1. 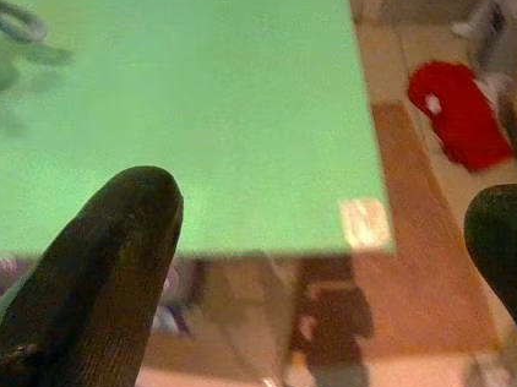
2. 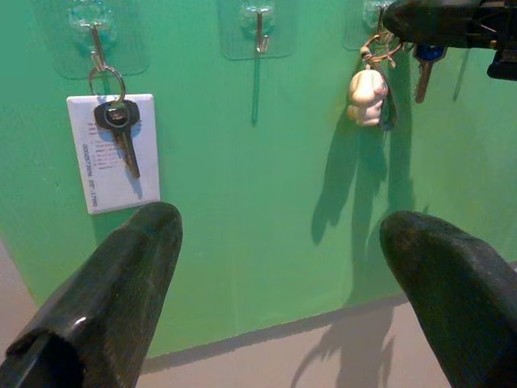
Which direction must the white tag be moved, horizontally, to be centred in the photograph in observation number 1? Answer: left
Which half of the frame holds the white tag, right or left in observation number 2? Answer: left
